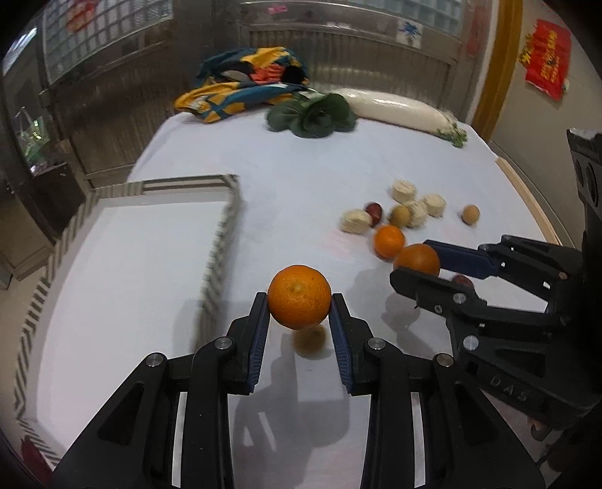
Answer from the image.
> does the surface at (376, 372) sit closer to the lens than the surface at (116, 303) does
yep
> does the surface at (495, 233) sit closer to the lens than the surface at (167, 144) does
yep
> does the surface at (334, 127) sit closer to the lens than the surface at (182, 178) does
nope
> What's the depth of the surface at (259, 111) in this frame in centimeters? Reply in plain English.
I'd say 44.0 centimetres.
